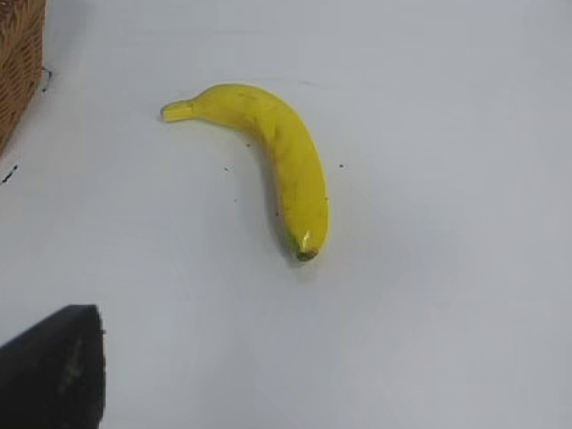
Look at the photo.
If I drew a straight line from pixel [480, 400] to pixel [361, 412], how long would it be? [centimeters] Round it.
7 centimeters

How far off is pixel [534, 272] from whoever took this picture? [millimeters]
426 millimeters

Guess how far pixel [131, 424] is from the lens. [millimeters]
376 millimeters

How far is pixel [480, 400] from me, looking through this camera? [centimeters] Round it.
37 centimeters

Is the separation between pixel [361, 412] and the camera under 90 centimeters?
Yep

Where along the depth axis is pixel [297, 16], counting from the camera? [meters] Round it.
0.66 meters

